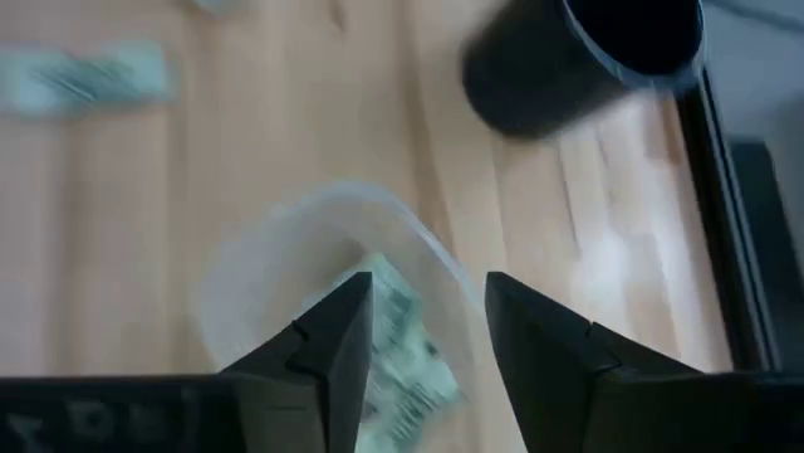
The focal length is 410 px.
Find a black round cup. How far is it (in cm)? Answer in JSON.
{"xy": [562, 54], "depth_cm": 18.6}
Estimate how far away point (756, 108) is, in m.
0.373
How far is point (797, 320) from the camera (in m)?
0.333
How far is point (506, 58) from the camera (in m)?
0.215
